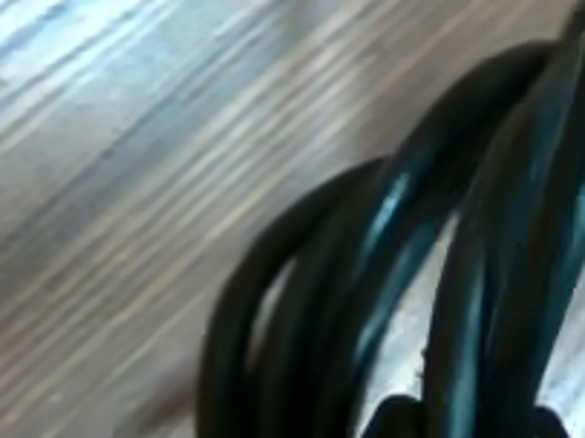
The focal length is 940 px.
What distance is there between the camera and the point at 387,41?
258mm

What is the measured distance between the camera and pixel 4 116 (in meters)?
0.241

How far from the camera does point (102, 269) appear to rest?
24.8cm

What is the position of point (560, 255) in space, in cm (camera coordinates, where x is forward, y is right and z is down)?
(8.5, 2.5, 0.3)

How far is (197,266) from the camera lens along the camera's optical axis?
25.3 cm

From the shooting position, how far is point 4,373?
0.806 feet

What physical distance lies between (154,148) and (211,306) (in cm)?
4.3

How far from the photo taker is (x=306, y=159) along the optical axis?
25.6cm

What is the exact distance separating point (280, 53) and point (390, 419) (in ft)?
0.578

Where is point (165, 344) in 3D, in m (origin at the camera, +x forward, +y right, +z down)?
(0.253, -0.030, 0.031)

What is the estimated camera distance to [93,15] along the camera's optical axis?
24.3 cm

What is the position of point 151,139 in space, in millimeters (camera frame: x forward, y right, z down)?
(248, -34, -21)

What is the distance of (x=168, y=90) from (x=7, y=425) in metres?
0.088

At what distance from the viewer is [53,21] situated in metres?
0.241

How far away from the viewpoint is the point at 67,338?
248 mm
